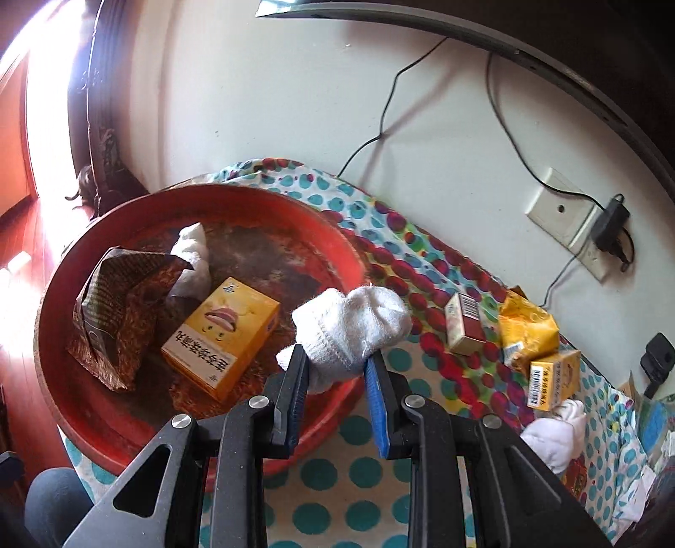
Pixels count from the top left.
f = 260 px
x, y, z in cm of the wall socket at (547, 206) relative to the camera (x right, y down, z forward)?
[29.4, -11.2, 26.2]
